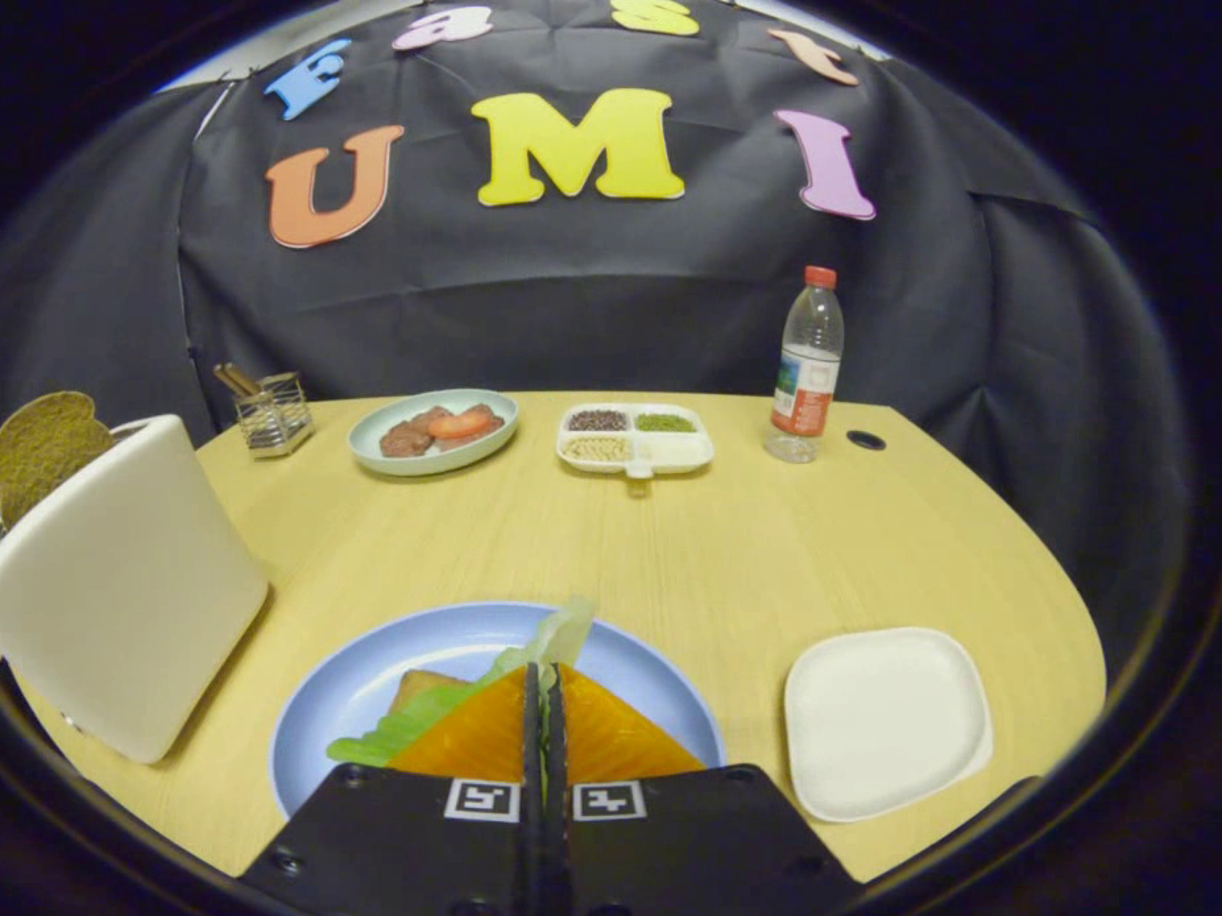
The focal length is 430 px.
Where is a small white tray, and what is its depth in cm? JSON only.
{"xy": [663, 452], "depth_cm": 41.7}
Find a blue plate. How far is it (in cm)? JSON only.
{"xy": [447, 641], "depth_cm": 21.4}
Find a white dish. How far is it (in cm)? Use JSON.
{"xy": [874, 687], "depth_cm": 16.2}
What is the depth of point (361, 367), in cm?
73.3
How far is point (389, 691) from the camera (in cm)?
18.6
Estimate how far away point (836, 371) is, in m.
0.36
